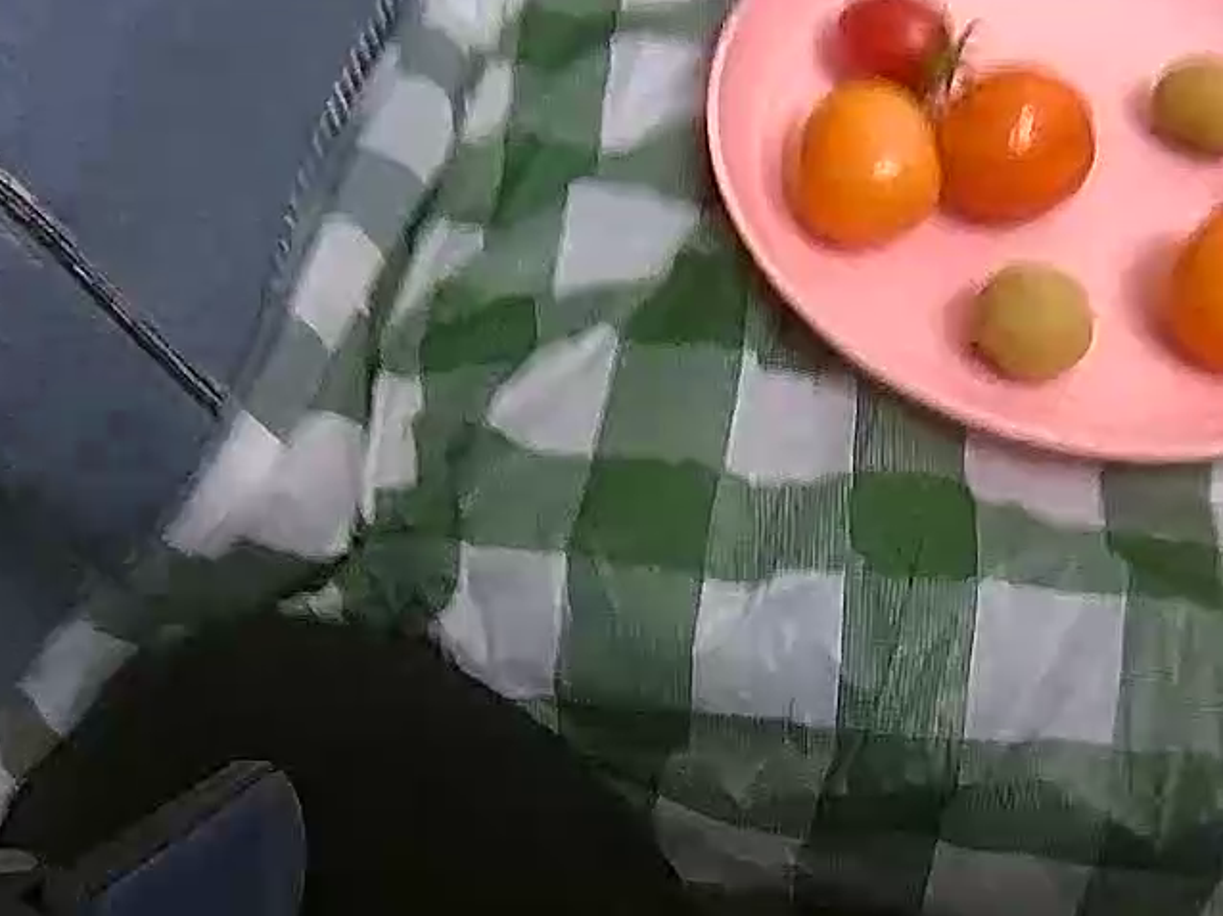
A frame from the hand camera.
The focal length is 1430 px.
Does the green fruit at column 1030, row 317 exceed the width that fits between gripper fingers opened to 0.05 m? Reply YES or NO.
NO
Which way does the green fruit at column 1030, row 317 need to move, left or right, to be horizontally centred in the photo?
left
